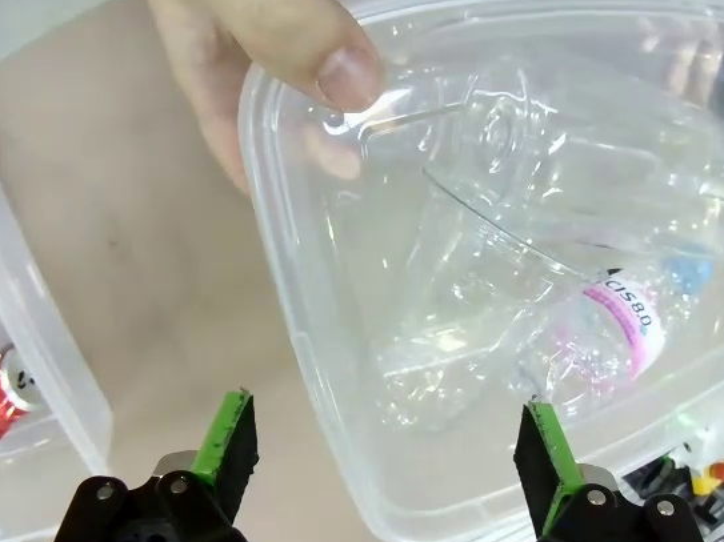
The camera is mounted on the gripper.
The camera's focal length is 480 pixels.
the surface at (238, 366) → the surface at (32, 263) length:
187 mm
depth to the surface at (138, 385):
358 mm
the surface at (276, 450) distance from viewpoint:
398 mm
estimated depth of the surface at (32, 263):
315 mm
larger camera distance the surface at (47, 408) or the surface at (0, 396):
The surface at (47, 408)
the surface at (238, 366) camera distance:
371 mm
the surface at (47, 408)–the surface at (276, 450) distance:
209 mm
camera-to-surface at (16, 357) distance:
309 mm
